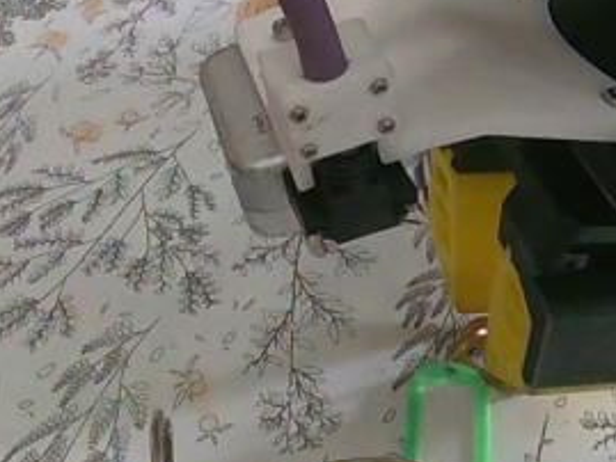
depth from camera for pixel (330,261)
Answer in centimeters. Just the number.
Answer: 30.4
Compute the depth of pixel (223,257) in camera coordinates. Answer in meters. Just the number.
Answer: 0.309
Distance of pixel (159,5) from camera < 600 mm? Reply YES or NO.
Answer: YES.
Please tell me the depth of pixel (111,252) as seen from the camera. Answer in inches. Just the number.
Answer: 12.3
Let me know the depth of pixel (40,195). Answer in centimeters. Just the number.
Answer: 33.4
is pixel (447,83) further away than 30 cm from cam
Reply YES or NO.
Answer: NO.
